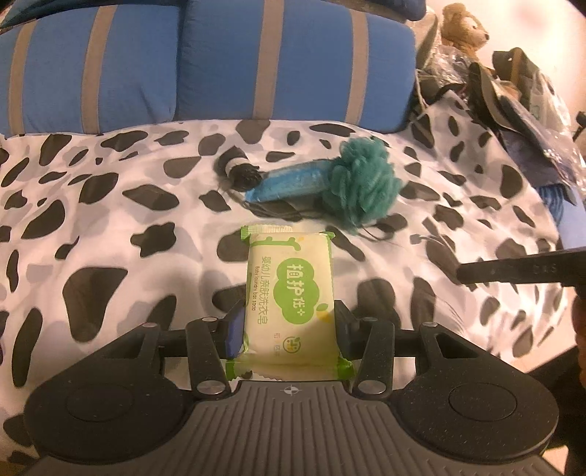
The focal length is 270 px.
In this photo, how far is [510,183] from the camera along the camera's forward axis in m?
0.451

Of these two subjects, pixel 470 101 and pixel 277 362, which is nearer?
pixel 277 362

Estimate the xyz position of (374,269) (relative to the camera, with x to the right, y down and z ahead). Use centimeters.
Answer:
(10.1, 3.0, 31.7)

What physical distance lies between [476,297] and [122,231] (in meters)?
0.475

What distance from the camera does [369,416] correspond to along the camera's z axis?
1.94 inches

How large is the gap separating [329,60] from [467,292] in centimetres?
54.0

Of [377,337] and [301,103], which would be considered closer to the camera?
[377,337]

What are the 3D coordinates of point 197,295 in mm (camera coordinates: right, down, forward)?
(-92, 50, 255)

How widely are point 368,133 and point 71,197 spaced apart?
62.8 centimetres

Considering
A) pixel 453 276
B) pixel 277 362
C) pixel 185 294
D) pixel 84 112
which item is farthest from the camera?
pixel 84 112

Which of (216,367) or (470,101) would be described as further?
(470,101)

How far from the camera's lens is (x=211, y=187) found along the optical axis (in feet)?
1.289

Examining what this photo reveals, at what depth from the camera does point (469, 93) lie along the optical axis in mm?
538

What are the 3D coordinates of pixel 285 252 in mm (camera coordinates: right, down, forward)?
(-3, 5, 159)

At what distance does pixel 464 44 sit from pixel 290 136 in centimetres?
83.4

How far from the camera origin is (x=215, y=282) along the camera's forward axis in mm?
272

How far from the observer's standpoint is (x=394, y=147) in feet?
1.965

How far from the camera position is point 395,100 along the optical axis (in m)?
0.598

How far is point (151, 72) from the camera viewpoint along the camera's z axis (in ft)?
1.402

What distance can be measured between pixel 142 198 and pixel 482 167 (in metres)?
0.678

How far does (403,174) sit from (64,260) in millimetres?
565

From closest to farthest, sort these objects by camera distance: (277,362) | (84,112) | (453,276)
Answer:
1. (277,362)
2. (453,276)
3. (84,112)

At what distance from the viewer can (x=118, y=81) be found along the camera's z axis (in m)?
0.399
